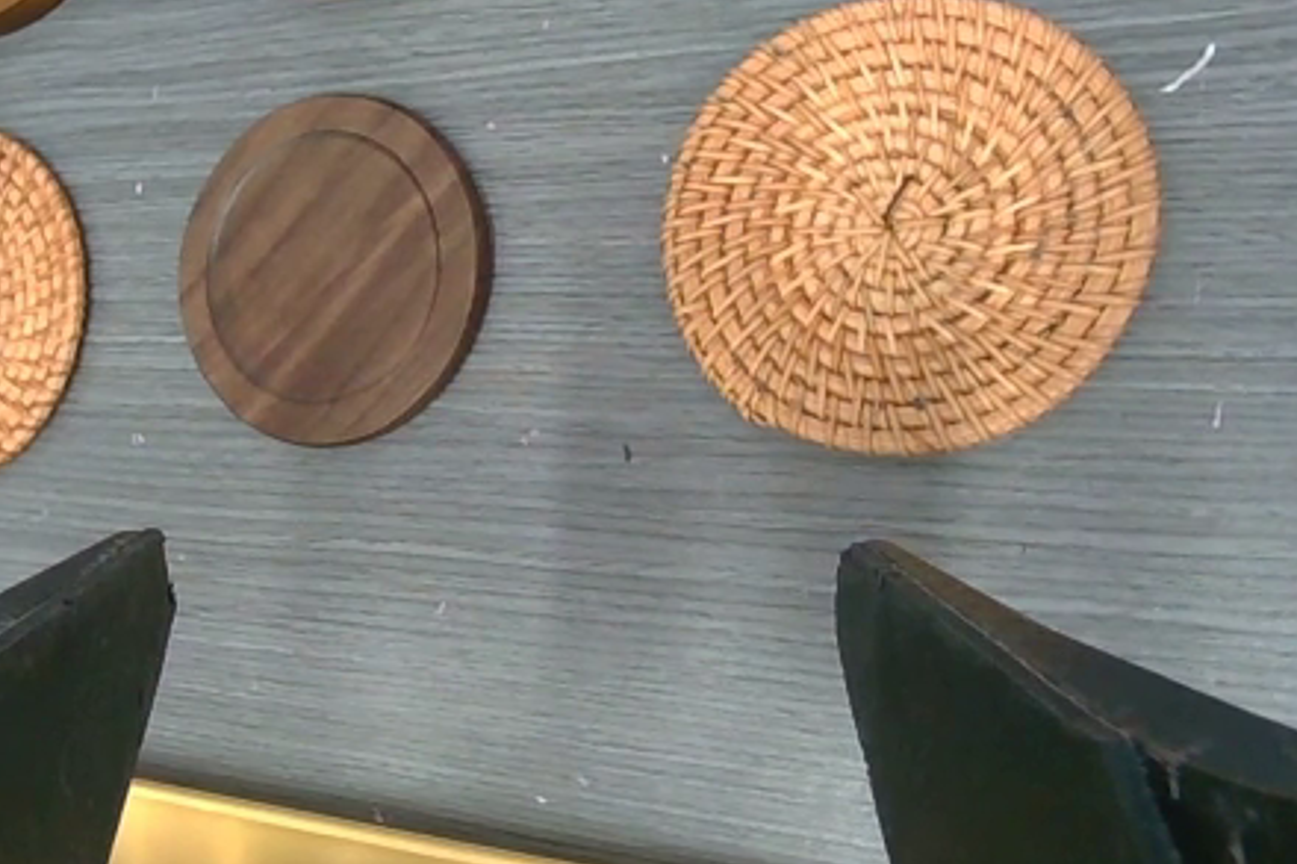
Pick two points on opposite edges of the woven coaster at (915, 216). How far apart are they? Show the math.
Actual size ~ 9.8 cm
Edge pixels: (664, 222), (1156, 222)
Apparent size = 1156 - 664 = 492 px
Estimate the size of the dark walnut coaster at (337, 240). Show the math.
Actual size ~ 8.8 cm
Edge pixels: (334, 95), (334, 443)
Apparent size = 443 - 95 = 348 px
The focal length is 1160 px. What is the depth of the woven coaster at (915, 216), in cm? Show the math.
Depth = focal length * actual size / apparent size = 1160 * 9.8 / 492 = 23.1 cm
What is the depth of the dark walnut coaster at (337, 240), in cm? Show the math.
Depth = focal length * actual size / apparent size = 1160 * 8.8 / 348 = 29.3 cm
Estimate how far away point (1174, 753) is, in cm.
7.7
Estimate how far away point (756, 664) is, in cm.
25.5
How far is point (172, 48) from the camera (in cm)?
32.2
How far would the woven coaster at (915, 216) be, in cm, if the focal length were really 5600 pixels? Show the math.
Depth = focal length * actual size / apparent size = 5600 * 9.8 / 492 = 111.5 cm
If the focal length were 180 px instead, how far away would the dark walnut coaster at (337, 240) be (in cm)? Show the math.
Depth = focal length * actual size / apparent size = 180 * 8.8 / 348 = 4.6 cm
